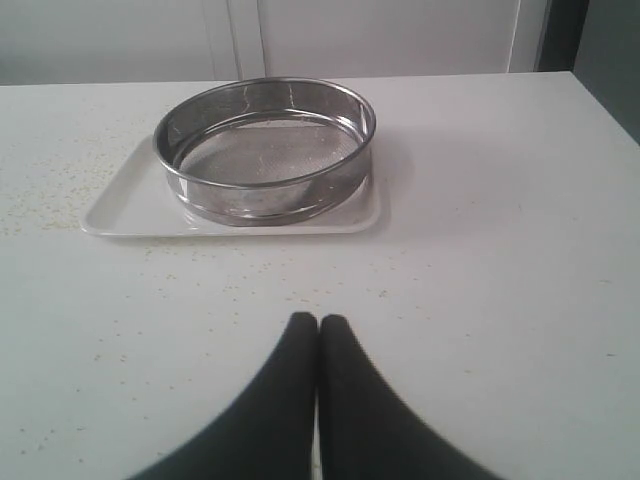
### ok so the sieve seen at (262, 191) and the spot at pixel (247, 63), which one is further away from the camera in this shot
spot at pixel (247, 63)

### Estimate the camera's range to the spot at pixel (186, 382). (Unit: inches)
11.8

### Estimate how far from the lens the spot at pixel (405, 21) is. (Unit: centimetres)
100.9

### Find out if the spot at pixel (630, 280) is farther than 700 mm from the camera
no

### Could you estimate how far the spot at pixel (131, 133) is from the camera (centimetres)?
58.9

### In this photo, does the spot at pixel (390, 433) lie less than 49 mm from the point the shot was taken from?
no

